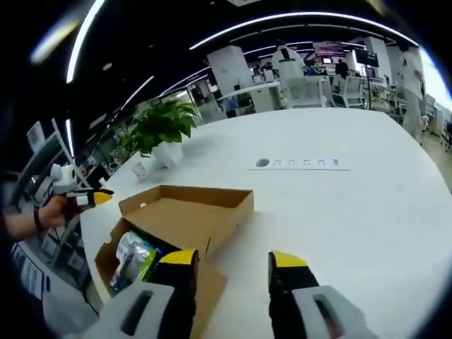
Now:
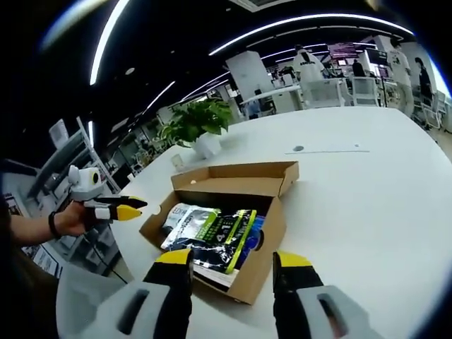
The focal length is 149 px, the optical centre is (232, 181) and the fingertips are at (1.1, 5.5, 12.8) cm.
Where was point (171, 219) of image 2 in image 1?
[120, 251]
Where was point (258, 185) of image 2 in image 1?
[203, 220]
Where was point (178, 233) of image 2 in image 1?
[122, 270]
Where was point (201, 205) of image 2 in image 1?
[145, 238]
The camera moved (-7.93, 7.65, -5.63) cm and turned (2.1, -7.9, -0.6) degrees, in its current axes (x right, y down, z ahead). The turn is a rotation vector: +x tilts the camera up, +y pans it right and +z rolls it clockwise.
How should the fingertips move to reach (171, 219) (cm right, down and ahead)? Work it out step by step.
Match in image 1: (120, 251)
Lens distortion: too large to triangulate
Depth ≈ 32.7 cm
Right of the camera ≈ -14.3 cm
Down from the camera ≈ 9.0 cm
From the fingertips = (right, down, depth) − fingertips = (-14.3, 9.0, 32.7) − (1.1, 5.5, 12.8) = (-15.4, 3.5, 19.9) cm
Between the fingers? no
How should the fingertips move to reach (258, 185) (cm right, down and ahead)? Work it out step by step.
Match in image 1: (203, 220)
Lens distortion: small
With the camera's turn undone = (203, 220) rotated by (-2.1, 7.9, 0.6) degrees = (223, 225)
Parallax in y = 225 − 185 = 40 px
Pixels from centre = 225 − 181 = 44 px
Depth = (focal length × move down − pixels from centre × move ahead) ÷ parallax = (149 × 7.65 − 44 × (-5.63)) ÷ 40 = (1139.85 − (-247.72)) ÷ 40 = 1387.57 ÷ 40 = 34.7 cm
Right of the camera ≈ 6.3 cm
Down from the camera ≈ 0.9 cm
From the fingertips = (right, down, depth) − fingertips = (6.3, 0.9, 34.7) − (1.1, 5.5, 12.8) = (5.2, -4.6, 21.9) cm
Between the fingers? no
